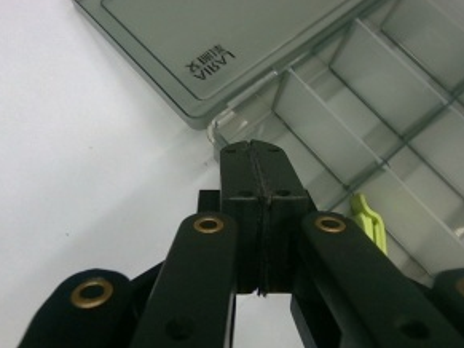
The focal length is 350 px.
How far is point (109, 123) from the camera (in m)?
0.20
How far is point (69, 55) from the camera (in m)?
0.21
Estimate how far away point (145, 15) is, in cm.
21.9
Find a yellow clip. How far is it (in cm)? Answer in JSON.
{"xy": [369, 221], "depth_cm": 17.9}
